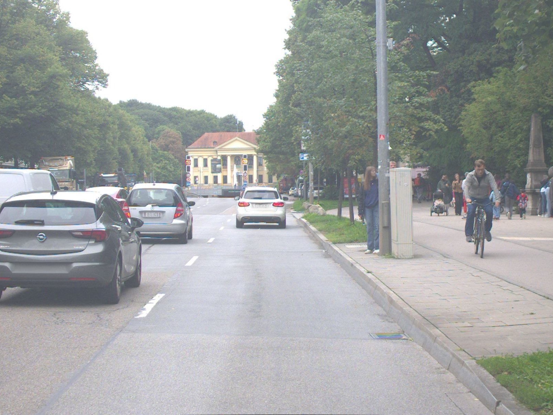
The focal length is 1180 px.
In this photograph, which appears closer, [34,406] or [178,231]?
[34,406]

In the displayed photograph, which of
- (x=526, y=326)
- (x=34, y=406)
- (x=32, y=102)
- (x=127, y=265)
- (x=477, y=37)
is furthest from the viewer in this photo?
(x=32, y=102)

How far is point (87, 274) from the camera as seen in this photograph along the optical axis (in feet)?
45.9

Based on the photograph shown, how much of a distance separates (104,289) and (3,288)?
125 centimetres

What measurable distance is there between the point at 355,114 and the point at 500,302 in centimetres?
1464

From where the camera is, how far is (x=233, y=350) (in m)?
10.9

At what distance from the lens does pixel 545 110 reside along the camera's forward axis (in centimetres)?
4825

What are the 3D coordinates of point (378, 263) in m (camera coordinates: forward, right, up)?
(20.21, 1.73, -0.94)

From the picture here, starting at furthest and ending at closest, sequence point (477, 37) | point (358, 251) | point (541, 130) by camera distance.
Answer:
1. point (477, 37)
2. point (541, 130)
3. point (358, 251)

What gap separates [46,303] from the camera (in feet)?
48.0

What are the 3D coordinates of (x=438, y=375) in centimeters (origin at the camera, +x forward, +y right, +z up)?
(972, 133, -137)

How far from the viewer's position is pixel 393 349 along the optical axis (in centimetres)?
1124

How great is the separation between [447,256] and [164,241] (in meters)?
10.2

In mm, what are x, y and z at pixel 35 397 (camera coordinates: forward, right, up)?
(8446, -1718, -1342)

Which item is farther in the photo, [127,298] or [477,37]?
[477,37]

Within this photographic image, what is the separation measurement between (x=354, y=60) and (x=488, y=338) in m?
18.8

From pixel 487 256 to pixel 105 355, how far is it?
11.3 meters

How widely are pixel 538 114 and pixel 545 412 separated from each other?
42.6 m

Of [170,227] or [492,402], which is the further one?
[170,227]

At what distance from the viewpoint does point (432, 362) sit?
10503mm

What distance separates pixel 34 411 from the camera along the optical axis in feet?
25.7

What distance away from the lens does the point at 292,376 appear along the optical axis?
374 inches

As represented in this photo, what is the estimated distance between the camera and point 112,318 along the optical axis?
13.3 m
